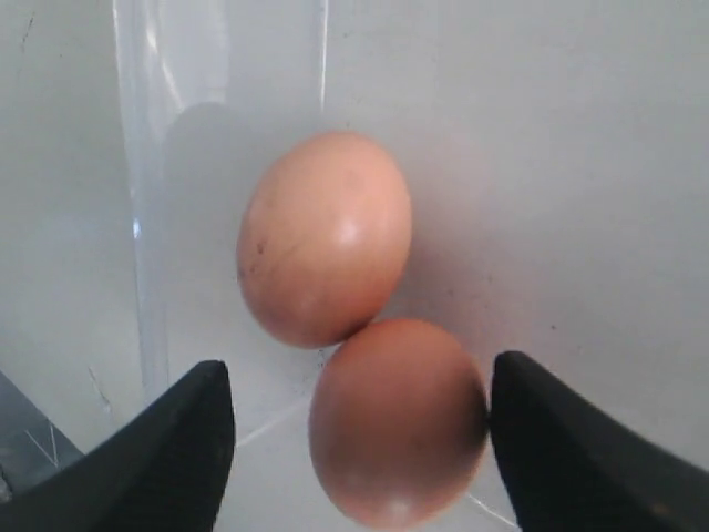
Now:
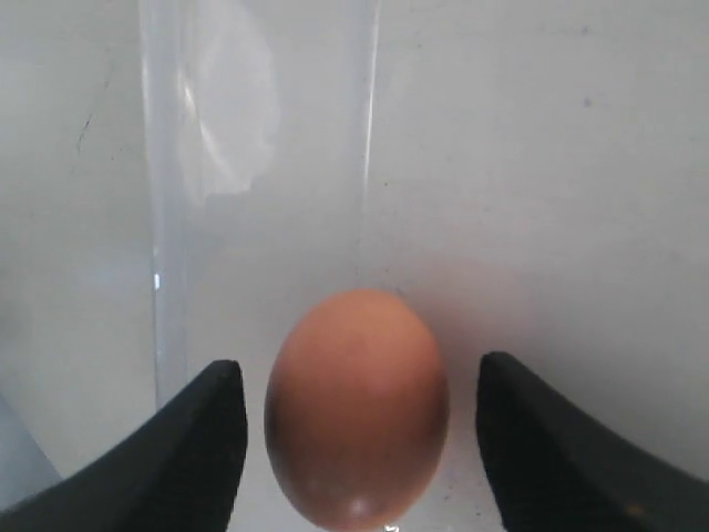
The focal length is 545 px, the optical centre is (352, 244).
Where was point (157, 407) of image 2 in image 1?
[127, 308]
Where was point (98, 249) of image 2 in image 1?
[53, 157]
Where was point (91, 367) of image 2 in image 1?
[54, 281]
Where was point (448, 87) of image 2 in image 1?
out of view
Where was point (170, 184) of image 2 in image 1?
[125, 74]
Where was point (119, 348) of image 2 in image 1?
[83, 256]
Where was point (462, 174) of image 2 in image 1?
[418, 19]
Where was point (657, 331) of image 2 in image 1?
[591, 142]
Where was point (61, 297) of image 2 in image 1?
[17, 214]
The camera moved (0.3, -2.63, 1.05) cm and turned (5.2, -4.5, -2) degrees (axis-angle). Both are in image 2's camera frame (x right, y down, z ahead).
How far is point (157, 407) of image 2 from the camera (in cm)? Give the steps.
In image 1: (127, 308)
Lens distortion: small
Without the rotation = (127, 308) rotated by (-5.2, 4.5, 2) degrees = (170, 349)
Shift in y = 349 - 407 = -58 px
Pixels from centre = 349 - 244 = 105 px
Depth = (focal length · move down - pixels from centre · move ahead) / shift = (545 · (-2.63) - 105 · 1.05) / (-58) = (-1433.35 - 110.25) / (-58) = -1543.6 / (-58) = 26.6 cm
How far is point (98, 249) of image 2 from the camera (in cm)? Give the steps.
In image 1: (53, 157)
Lens distortion: small
Without the rotation = (53, 157) rotated by (-5.2, 4.5, 2) degrees = (112, 200)
Shift in y = 200 - 249 = -49 px
Pixels from centre = 200 - 244 = -44 px
Depth = (focal length · move down - pixels from centre · move ahead) / shift = (545 · (-2.63) - (-44) · 1.05) / (-49) = (-1433.35 - (-46.2)) / (-49) = -1387.15 / (-49) = 28.3 cm
